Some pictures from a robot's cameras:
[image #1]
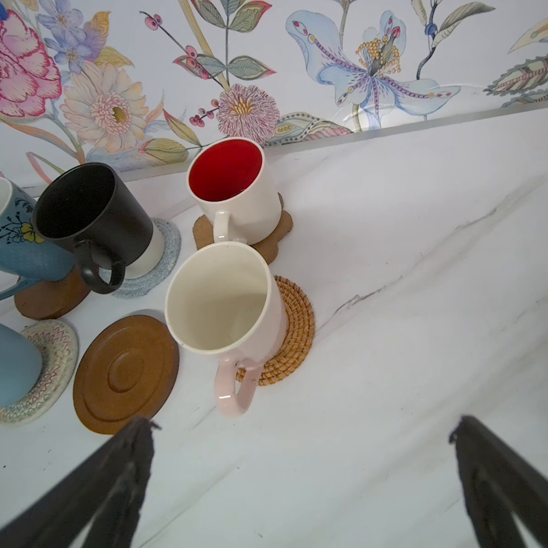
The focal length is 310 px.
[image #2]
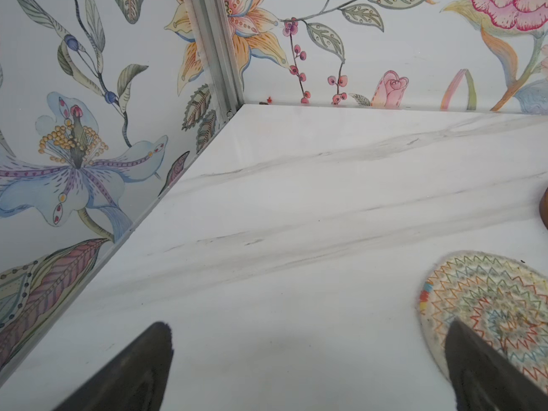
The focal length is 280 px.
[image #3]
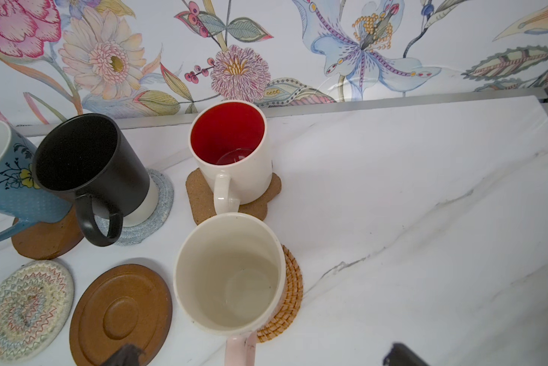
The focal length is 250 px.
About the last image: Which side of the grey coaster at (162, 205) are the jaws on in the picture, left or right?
right

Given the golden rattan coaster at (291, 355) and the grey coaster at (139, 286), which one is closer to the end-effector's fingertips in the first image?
the golden rattan coaster

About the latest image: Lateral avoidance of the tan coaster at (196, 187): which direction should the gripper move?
right

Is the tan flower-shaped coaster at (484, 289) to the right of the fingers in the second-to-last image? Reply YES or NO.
YES

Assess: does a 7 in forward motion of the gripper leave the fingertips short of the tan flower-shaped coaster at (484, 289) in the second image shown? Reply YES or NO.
NO

